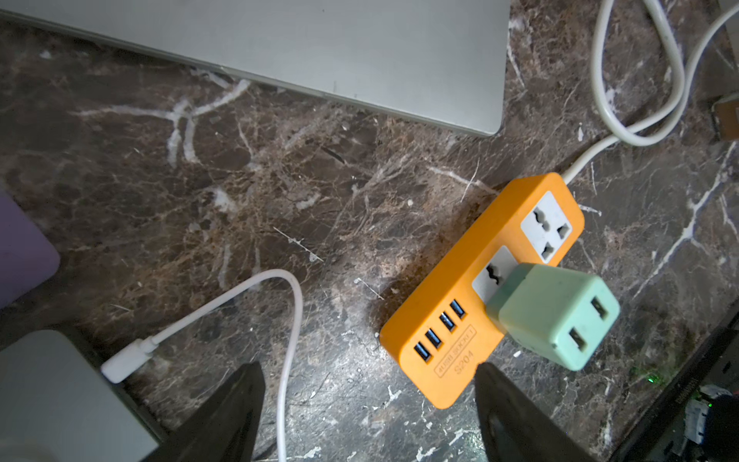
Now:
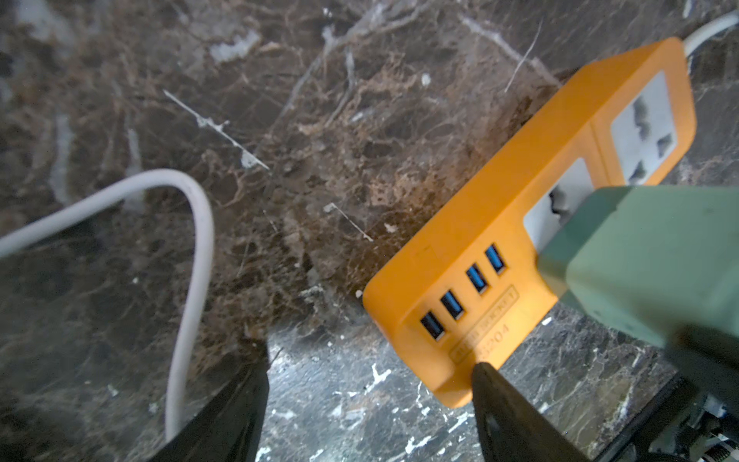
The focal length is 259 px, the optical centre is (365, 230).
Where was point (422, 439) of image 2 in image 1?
[428, 449]
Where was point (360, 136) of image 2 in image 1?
[374, 238]
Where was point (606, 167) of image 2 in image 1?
[522, 249]
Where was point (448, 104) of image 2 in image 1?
[425, 214]
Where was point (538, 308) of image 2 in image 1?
[491, 340]
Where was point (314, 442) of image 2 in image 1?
[350, 445]
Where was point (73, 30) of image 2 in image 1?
[236, 205]
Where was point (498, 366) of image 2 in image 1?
[469, 380]
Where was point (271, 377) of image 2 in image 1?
[323, 393]
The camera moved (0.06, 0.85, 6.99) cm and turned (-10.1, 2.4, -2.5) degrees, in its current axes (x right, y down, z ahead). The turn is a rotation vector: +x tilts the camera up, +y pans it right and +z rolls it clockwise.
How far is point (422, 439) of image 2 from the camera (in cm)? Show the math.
In image 1: (428, 449)
Lens distortion: small, but non-square pixels can throw off triangulation
Depth ≈ 13.7 cm
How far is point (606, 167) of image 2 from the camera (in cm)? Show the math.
In image 1: (522, 249)
Lens distortion: small
Corrected for the turn = (522, 249) rotated by (10.1, -2.4, 2.5) degrees = (508, 210)
Shift in x = 508 - 606 = -98 px
Pixels from centre = 508 - 365 = 143 px
Depth = (focal length * move right - pixels from centre * move ahead) / shift = (259 * 0.06 - 143 * 6.99) / (-98) = (15.54 - 999.57) / (-98) = -984.03 / (-98) = 10.0 cm
